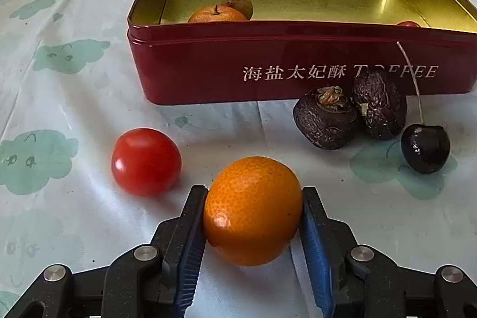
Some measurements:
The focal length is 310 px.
If a divider is placed between the red tomato at pixel 146,162 and the mandarin at pixel 254,209, on which side of it in the image does the red tomato at pixel 146,162 end up, left or right?
left

Should someone behind the camera, looking the same way, grab the red tomato at pixel 146,162 with their right or left hand if they want to reach across their body?
right

Told to pick the object farther left in the photo, which should the robot choose: the dark cherry at pixel 425,149 or the mandarin at pixel 254,209?
the mandarin

Where would you grab the dark cherry at pixel 425,149, its left or right side, to pull it in toward the middle of the image?
left

